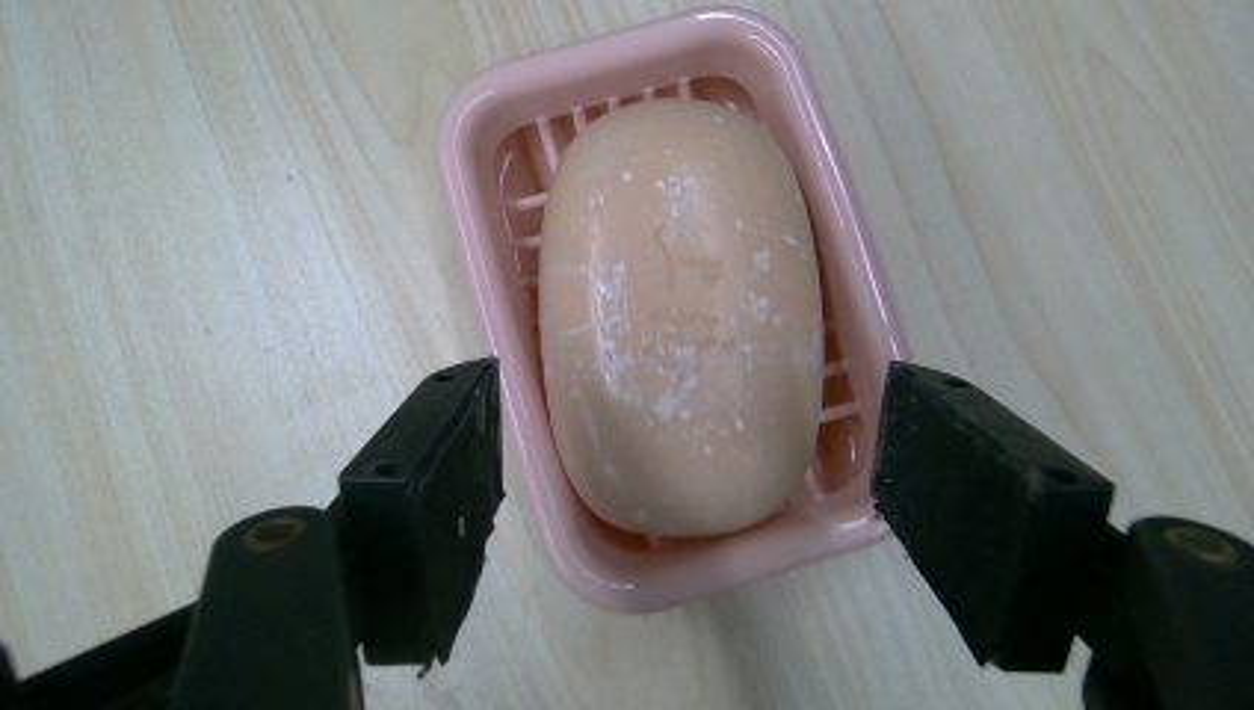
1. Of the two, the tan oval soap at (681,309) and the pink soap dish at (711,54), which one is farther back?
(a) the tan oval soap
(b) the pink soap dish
(b) the pink soap dish
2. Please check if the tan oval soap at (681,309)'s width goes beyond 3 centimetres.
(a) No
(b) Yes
(b) Yes
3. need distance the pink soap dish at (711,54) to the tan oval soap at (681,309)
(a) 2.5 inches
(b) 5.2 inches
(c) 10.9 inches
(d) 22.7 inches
(a) 2.5 inches
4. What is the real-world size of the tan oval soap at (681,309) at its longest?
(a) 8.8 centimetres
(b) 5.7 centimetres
(a) 8.8 centimetres
